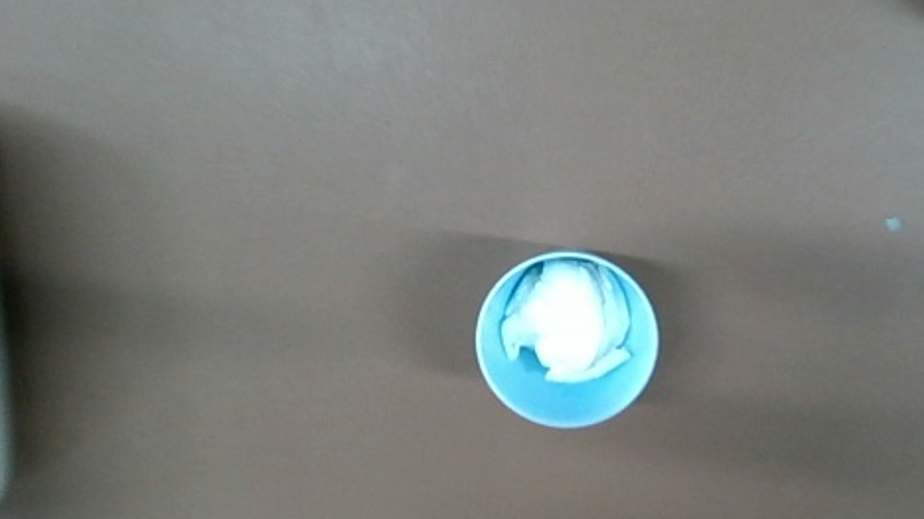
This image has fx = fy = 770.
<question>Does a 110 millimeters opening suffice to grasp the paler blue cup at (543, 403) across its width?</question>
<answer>Yes.</answer>
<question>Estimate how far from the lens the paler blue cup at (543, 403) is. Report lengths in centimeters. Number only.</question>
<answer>34.6</answer>
